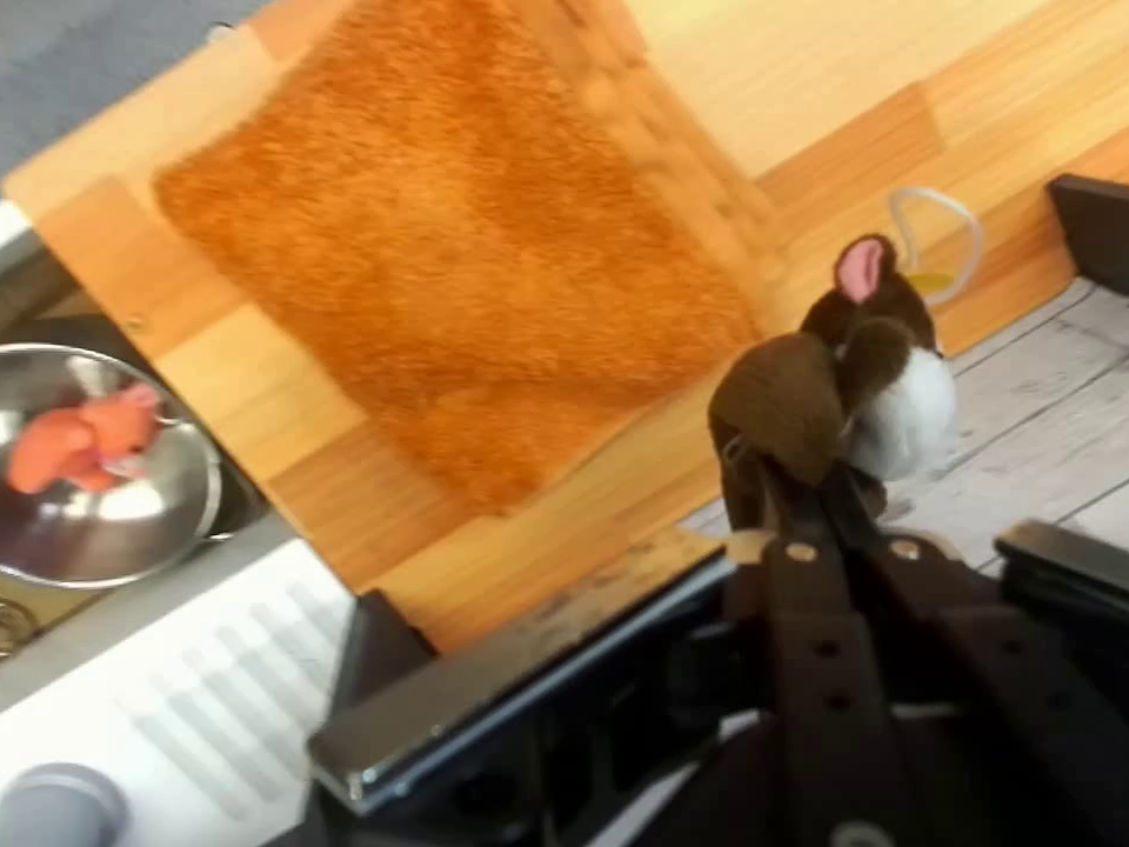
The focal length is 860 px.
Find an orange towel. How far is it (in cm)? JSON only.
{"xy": [422, 209], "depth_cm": 30.1}
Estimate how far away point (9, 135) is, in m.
0.789
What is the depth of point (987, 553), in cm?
26.8
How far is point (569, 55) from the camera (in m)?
0.286
